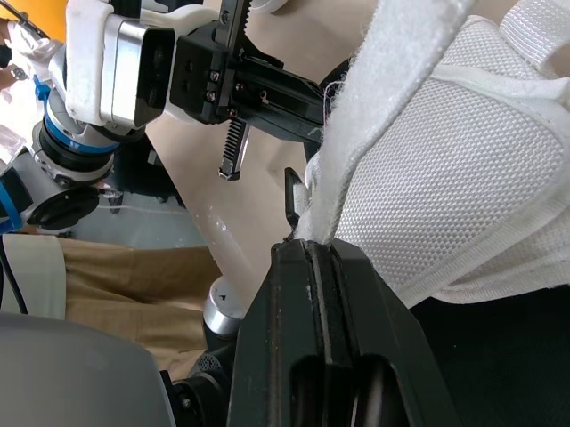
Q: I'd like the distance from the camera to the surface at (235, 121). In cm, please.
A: Its depth is about 21.2cm.
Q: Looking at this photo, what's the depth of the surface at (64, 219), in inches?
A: I'd say 12.7in.
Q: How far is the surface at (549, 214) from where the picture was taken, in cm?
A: Roughly 10.1cm from the viewpoint.
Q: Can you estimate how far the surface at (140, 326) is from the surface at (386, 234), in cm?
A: Estimated: 68.3cm.
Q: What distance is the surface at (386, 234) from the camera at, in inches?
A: 5.0in from the camera.
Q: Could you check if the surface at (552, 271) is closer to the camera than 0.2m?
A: yes
